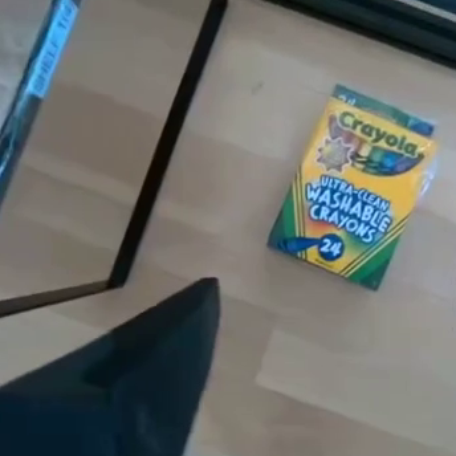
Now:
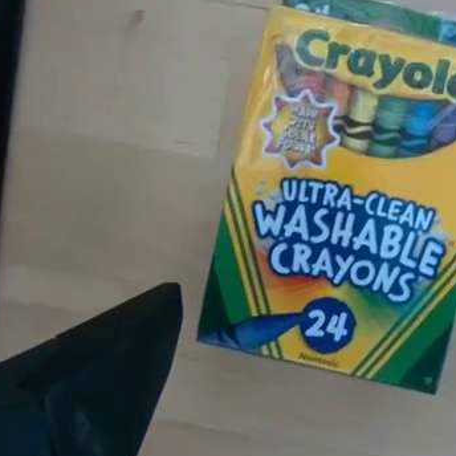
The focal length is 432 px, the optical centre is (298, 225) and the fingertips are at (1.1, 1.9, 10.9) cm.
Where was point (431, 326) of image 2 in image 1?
[379, 257]
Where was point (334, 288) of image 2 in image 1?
[337, 230]
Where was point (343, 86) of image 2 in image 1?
[357, 139]
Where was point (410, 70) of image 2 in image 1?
[388, 137]
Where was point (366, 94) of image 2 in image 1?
[367, 144]
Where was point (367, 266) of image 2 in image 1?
[354, 222]
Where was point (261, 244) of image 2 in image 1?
[307, 203]
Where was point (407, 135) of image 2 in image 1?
[382, 166]
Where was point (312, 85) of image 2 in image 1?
[343, 135]
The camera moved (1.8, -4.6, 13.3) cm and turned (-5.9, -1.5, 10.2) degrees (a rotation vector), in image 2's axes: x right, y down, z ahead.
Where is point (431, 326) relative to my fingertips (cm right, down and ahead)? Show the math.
Same point in image 1: (379, 257)
Lens distortion: small
Without the rotation = (379, 257) rotated by (5.9, 1.5, -10.2) degrees = (391, 197)
Disparity in y = 197 − 326 = -129 px
Pixels from centre = 197 − 225 = -28 px
Depth = (focal length × move down − pixels from centre × move ahead) / disparity = (432 × (-4.6) − (-28) × 13.3) / (-129) = (-1987.2 − (-372.4)) / (-129) = -1614.8 / (-129) = 12.5 cm
Right of the camera = (x − centre x) × depth / focal length = (431 − 298) × 12.5 / 432 = 3.8 cm
Down from the camera = (y − centre y) × depth / focal length = (326 − 225) × 12.5 / 432 = 2.9 cm
From the fingertips = (right, down, depth) − fingertips = (3.8, 2.9, 12.5) − (1.1, 1.9, 10.9) = (2.7, 1.0, 1.6) cm
Between the fingers? maybe
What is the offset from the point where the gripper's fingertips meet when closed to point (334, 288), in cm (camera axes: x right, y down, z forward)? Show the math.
Same point in image 1: (337, 230)
Lens distortion: small
Without the rotation = (337, 230) rotated by (5.9, 1.5, -10.2) degrees = (345, 178)
Disparity in y = 178 − 288 = -110 px
Pixels from centre = 178 − 225 = -47 px
Depth = (focal length × move down − pixels from centre × move ahead) / disparity = (432 × (-4.6) − (-47) × 13.3) / (-110) = (-1987.2 − (-625.1)) / (-110) = -1362.1 / (-110) = 12.4 cm
Right of the camera = (x − centre x) × depth / focal length = (334 − 298) × 12.4 / 432 = 1.0 cm
Down from the camera = (y − centre y) × depth / focal length = (288 − 225) × 12.4 / 432 = 1.8 cm
From the fingertips = (right, down, depth) − fingertips = (1.0, 1.8, 12.4) − (1.1, 1.9, 10.9) = (-0.1, -0.1, 1.5) cm
Between the fingers? maybe
